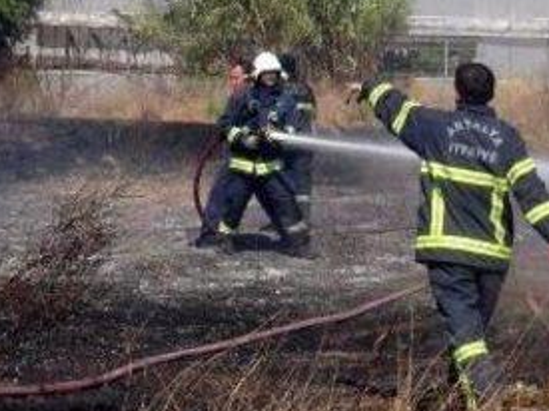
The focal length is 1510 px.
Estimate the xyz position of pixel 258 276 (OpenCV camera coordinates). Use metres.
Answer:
(-0.11, 0.47, 10.01)

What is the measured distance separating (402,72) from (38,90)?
28.2 ft

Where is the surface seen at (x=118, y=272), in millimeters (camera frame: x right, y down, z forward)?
(-1019, 437, 9908)

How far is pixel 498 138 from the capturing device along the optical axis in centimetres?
612

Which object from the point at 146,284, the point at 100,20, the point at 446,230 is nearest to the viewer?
the point at 446,230

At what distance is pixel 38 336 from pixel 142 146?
11.3 meters

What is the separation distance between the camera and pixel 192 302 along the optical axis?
29.5ft

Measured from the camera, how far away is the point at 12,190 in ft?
48.6

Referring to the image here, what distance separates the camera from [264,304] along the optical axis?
356 inches

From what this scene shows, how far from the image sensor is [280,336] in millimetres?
7930

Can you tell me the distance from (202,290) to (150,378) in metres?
2.66

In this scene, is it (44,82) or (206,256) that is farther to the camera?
(44,82)

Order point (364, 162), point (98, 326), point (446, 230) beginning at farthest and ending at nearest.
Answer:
1. point (364, 162)
2. point (98, 326)
3. point (446, 230)

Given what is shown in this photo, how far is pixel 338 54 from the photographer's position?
26168 millimetres

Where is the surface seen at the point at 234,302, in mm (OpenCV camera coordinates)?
(-239, 579, 9059)

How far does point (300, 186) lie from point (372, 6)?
15.8m

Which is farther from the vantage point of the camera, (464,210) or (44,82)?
(44,82)

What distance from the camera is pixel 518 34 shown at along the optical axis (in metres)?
33.6

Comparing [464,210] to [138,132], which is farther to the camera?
[138,132]

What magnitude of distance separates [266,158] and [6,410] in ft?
14.6

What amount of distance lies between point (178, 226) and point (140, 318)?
4092 mm

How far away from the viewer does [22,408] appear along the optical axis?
6.23 metres

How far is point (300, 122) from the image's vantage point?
1032 cm
